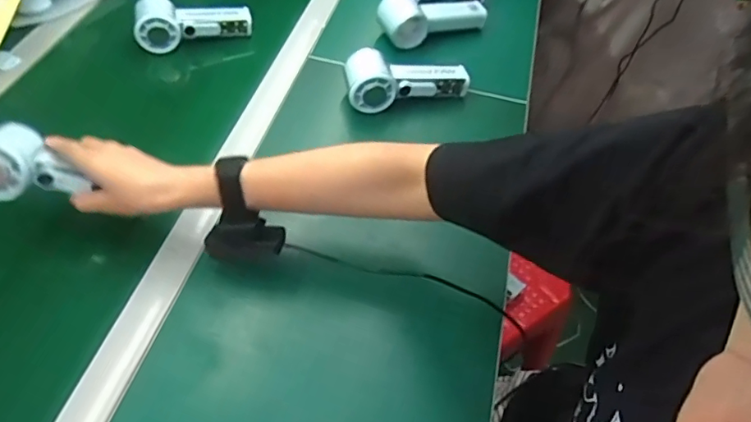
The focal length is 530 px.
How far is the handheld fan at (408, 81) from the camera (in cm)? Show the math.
Opposite edges: (346, 87), (468, 73)
Physical size: about 14.8 cm
Size in pixels = sqrt((468 - 346)^2 + (87 - 73)^2) = 123 px
Distance from the camera = focal length * physical size / size in pixels = 530 * 14.8 / 123 = 63.8 cm
